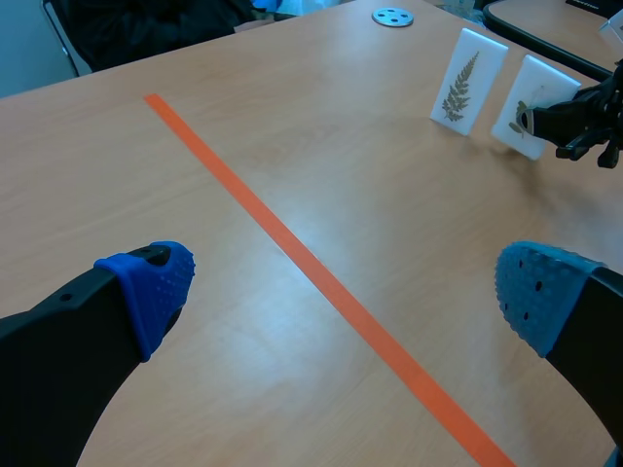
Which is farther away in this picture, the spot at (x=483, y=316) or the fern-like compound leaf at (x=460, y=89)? The fern-like compound leaf at (x=460, y=89)
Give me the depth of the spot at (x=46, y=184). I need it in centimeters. Roughly 39.4 cm
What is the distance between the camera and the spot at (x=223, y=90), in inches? Roughly 20.3 in
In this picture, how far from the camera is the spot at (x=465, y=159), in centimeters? Roughly 46.1 cm
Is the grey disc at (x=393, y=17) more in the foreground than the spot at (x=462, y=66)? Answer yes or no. No
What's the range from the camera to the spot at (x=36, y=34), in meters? Roughly 0.829 m
